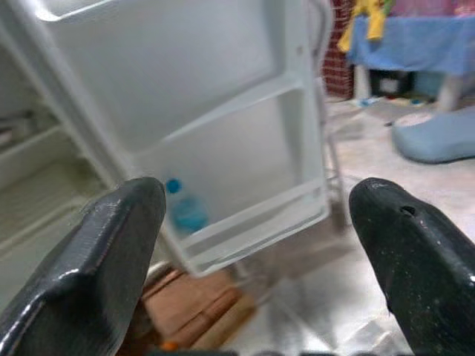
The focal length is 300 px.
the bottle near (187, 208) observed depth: 64 centimetres
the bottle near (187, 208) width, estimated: 6 centimetres
